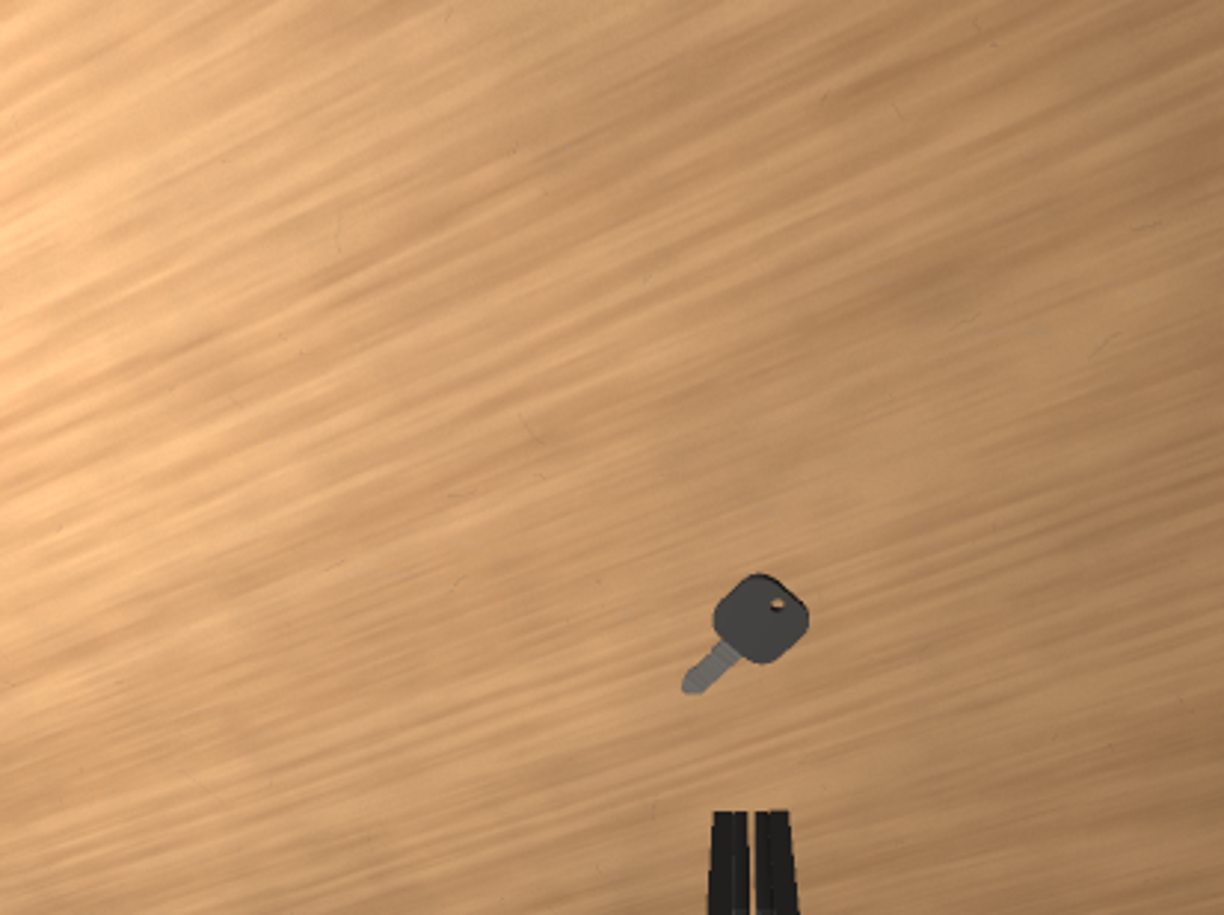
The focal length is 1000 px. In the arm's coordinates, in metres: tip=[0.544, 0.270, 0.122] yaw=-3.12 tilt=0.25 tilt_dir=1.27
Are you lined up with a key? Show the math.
Key: at (751, 629)
Where the gripper would land: (783, 553)
Gap right in the image ≈ -0.008 m
Gap up in the image ≈ -0.022 m
Image right, in the arm's axes = (cos(yaw), sin(yaw)) = (cos(-3.12), sin(-3.12)) = (-1.000, -0.022)
Image up, in the arm's axes = (-sin(yaw), cos(yaw)) = (0.022, -1.000)
Move = gap right × image right + gap up × image up = -0.008 × (-1.000, -0.022) + (-0.022) × (0.022, -1.000) = (0.008, 0.022) m
New position = tip + move = (0.544, 0.270) + (0.008, 0.022) = (0.552, 0.292) m
Distance to move = √(0.008² + 0.022²) = 0.023 m
Lined up (within 0.02 m)? 0.023 ≥ 0.02, so no
